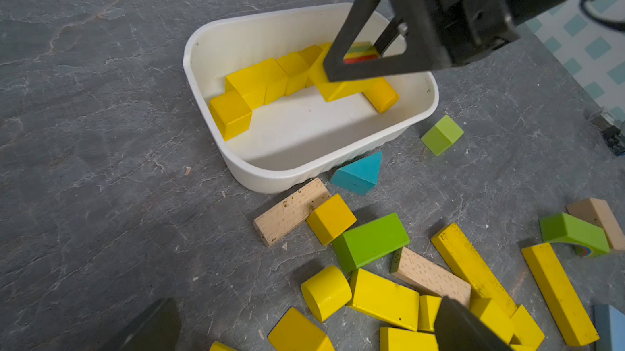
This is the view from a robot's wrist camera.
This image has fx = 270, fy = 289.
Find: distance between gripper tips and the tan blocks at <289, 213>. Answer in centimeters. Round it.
15 cm
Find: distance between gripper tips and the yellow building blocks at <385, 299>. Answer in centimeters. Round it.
16 cm
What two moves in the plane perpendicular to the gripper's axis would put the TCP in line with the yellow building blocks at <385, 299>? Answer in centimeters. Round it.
7 cm right / 11 cm down
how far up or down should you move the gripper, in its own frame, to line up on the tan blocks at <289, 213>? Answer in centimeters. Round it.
6 cm down
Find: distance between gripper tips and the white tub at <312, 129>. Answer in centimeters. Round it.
23 cm
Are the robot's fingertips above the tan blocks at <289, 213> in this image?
no
